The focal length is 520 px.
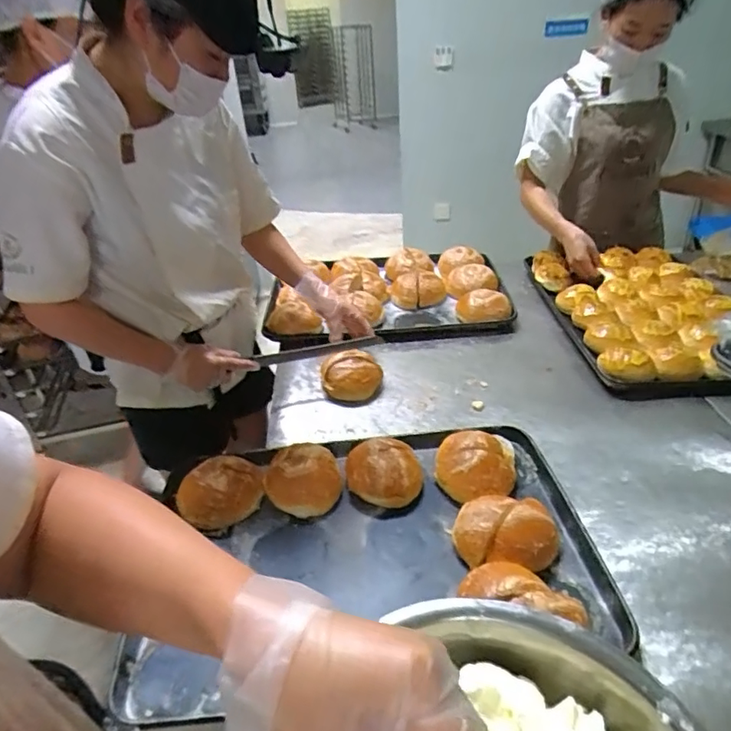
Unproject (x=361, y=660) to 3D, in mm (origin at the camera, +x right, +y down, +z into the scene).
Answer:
(-2, 122, 216)

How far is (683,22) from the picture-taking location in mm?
1196

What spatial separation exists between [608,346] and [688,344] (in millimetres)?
168

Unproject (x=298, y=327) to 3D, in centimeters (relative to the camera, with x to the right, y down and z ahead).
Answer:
(-16.0, -9.1, 124.2)

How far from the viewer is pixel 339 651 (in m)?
0.222

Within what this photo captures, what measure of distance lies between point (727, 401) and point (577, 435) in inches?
11.85

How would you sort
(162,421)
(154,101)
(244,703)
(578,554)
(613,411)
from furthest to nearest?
1. (162,421)
2. (613,411)
3. (154,101)
4. (578,554)
5. (244,703)

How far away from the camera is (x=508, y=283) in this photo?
139.4 centimetres

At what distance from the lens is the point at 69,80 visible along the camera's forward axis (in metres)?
0.773

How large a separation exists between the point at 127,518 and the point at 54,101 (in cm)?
70.8

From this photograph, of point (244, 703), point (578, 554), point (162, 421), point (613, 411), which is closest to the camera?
point (244, 703)

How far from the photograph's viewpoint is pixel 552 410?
3.198ft

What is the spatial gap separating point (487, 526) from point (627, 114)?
1.207 metres

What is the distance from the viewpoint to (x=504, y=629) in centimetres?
53.1

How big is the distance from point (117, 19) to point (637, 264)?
126.3 centimetres

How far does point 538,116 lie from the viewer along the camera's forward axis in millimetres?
1355

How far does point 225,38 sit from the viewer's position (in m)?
0.780

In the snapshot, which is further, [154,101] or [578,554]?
[154,101]

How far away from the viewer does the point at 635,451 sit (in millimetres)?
866

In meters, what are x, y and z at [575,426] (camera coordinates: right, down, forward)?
(0.379, 0.110, 0.936)

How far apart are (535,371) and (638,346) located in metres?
0.208

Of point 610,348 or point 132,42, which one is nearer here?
point 132,42

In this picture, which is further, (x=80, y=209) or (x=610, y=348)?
(x=610, y=348)
